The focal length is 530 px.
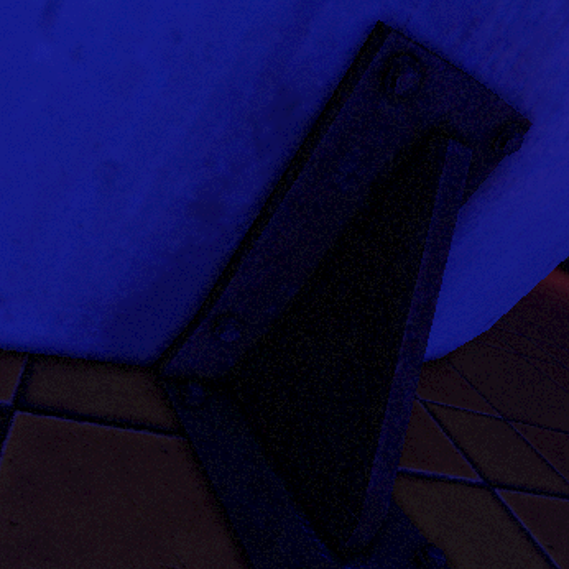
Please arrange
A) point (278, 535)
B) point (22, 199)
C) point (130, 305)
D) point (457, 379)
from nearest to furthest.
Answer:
point (22, 199), point (278, 535), point (130, 305), point (457, 379)

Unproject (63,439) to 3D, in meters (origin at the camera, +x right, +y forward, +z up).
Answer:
(-0.45, 1.07, -0.31)

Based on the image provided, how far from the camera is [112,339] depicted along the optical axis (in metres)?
1.31

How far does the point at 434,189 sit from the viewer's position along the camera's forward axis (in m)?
1.01

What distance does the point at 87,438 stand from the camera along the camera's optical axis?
111 cm

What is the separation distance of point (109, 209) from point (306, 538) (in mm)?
765

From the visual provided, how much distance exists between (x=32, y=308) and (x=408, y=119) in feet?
2.91

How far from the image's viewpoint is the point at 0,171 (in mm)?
920

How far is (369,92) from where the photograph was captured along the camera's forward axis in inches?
37.4

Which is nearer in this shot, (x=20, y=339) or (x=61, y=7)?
(x=61, y=7)

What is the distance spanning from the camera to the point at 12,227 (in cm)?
100

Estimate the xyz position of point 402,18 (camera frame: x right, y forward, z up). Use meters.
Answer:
(0.21, 0.93, 0.47)

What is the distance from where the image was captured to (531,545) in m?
1.39

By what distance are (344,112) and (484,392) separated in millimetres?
1781

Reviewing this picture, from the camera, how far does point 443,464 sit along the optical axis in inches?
63.0

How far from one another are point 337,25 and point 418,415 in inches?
53.8

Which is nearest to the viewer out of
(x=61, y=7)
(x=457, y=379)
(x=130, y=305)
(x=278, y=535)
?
(x=61, y=7)

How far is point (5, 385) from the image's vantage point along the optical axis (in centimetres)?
115

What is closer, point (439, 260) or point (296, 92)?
point (296, 92)

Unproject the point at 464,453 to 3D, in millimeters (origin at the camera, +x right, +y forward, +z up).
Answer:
(592, 1727, -551)

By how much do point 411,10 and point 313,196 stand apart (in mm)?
379

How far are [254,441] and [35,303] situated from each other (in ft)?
1.96

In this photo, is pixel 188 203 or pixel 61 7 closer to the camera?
pixel 61 7
